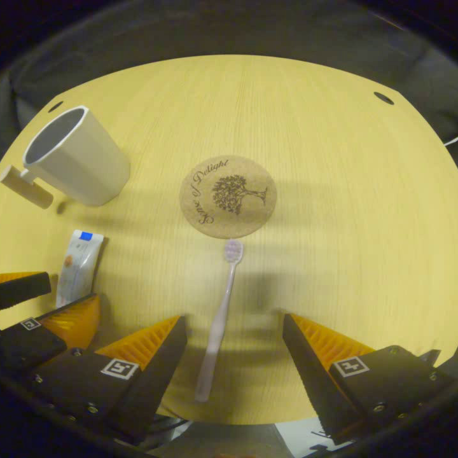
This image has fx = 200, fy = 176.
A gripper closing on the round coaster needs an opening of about 9.7 centimetres.
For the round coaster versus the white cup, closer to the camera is the white cup.
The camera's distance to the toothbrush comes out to 18.5 centimetres.
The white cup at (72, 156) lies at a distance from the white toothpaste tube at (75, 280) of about 13.7 centimetres.
